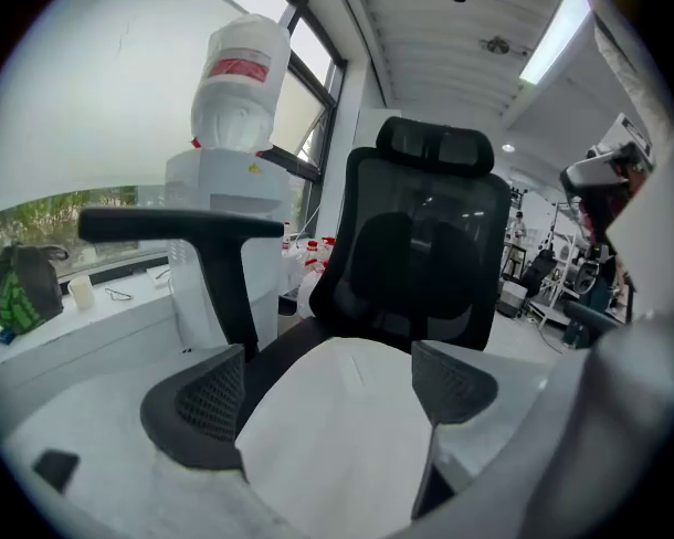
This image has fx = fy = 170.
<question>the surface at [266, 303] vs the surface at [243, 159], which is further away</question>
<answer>The surface at [266, 303]</answer>
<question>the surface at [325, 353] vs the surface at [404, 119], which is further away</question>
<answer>The surface at [404, 119]</answer>
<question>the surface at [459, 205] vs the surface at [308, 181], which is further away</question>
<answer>The surface at [308, 181]</answer>
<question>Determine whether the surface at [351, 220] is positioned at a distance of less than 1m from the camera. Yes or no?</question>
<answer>Yes</answer>
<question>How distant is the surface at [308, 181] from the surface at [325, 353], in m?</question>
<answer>1.772m</answer>
